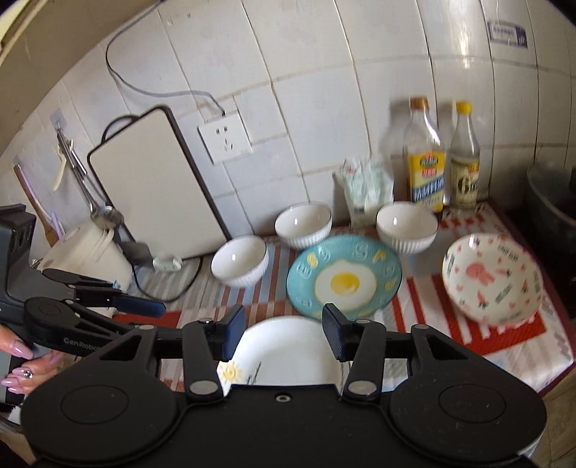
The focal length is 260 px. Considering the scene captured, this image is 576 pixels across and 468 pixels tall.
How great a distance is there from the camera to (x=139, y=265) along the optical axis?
696 millimetres

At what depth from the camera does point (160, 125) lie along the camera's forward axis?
1.489ft

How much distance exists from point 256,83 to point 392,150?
11.62 inches

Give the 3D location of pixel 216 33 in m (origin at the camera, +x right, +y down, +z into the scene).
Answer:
(-0.117, -0.385, 0.348)

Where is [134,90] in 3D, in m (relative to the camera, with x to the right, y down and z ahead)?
(-0.302, -0.326, 0.412)

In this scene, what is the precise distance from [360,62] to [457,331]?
1.549 ft

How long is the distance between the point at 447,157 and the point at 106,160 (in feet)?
2.482

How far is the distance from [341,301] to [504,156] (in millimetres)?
516

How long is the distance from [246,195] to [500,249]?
1.759 ft

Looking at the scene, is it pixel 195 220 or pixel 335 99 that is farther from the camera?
pixel 195 220

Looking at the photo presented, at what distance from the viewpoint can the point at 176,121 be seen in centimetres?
46.1

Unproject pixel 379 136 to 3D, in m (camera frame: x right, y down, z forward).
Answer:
(0.189, -0.223, 0.466)

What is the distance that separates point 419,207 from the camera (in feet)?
1.531

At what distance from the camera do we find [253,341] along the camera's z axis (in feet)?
1.308

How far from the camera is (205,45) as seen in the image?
14.31 inches

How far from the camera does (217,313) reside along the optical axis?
1.644 feet

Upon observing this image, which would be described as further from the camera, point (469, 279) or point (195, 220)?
point (195, 220)

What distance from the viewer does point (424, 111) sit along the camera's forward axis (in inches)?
14.80

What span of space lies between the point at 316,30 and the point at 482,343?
1.855ft

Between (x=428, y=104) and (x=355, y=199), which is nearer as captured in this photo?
(x=428, y=104)

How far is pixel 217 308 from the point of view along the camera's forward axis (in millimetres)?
512
